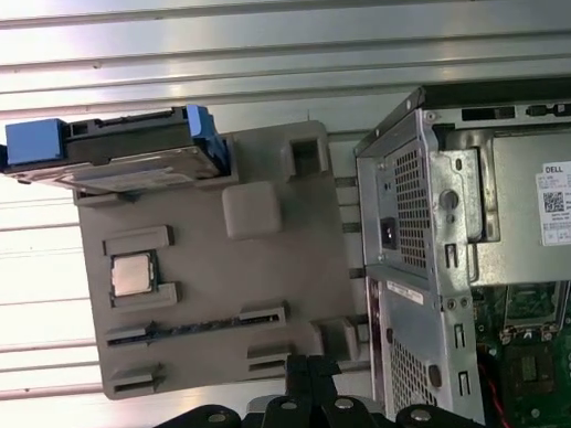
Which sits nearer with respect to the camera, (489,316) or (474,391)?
(474,391)

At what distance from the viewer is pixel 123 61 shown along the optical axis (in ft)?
1.242

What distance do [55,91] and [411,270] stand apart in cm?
33.0

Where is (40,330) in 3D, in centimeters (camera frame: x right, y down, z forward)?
(-20.9, 9.9, 36.9)

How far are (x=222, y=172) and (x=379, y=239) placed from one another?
0.140 metres

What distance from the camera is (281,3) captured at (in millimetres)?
383

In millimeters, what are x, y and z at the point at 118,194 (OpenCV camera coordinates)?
(-129, -15, 337)

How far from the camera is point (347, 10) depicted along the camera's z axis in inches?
15.15

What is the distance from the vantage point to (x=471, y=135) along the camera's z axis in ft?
0.703

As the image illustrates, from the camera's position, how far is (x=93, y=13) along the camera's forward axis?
0.378m

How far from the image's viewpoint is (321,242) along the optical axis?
372mm

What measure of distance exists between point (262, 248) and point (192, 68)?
168 millimetres

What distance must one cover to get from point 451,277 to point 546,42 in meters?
0.303

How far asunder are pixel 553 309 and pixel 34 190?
446 mm

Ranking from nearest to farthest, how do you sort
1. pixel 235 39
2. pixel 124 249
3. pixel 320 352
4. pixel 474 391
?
1. pixel 474 391
2. pixel 320 352
3. pixel 124 249
4. pixel 235 39

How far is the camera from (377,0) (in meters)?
0.386

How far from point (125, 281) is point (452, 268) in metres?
0.257

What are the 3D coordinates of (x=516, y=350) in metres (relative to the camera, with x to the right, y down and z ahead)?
(0.191, 0.113, 0.362)

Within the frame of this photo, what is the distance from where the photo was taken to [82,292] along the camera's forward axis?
370 millimetres

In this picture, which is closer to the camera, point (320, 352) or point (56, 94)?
point (320, 352)

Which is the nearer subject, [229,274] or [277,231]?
[277,231]

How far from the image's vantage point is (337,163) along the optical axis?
14.99 inches

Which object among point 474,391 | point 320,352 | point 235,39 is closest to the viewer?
point 474,391
